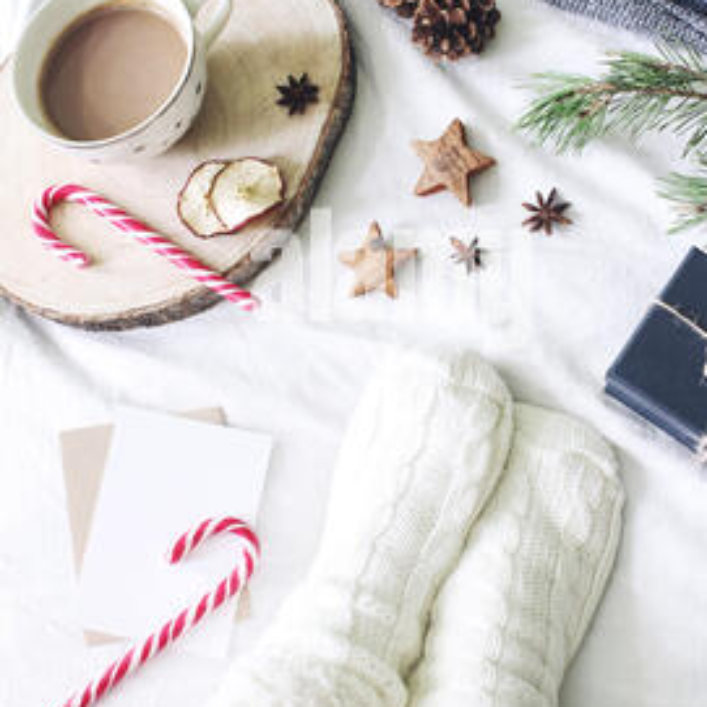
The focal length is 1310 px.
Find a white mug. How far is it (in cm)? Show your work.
Location: (170, 108)
Edge pixels: (16, 103), (230, 11)
Size in the image = √((230 − 16)² + (103 − 11)²) = 233 px
Physical size ≈ 13.5 cm
Distance = focal length × physical size ÷ size in the image = 1310 × 13.5 ÷ 233 = 75.9 cm
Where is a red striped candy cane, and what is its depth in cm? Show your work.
Location: (129, 230)
Edge pixels: (37, 202), (256, 298)
Size in the image = √((256 − 37)² + (298 − 202)²) = 239 px
Physical size ≈ 14.4 cm
Distance = focal length × physical size ÷ size in the image = 1310 × 14.4 ÷ 239 = 78.9 cm
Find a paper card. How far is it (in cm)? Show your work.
Location: (160, 512)
Edge pixels: (126, 637), (202, 423)
Size in the image = √((202 − 126)² + (637 − 423)²) = 227 px
Physical size ≈ 13.6 cm
Distance = focal length × physical size ÷ size in the image = 1310 × 13.6 ÷ 227 = 78.5 cm
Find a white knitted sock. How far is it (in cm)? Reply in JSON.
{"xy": [371, 580], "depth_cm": 73.3}
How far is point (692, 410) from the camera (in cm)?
71.7
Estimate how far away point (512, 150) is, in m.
0.806
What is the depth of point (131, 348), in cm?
80.6
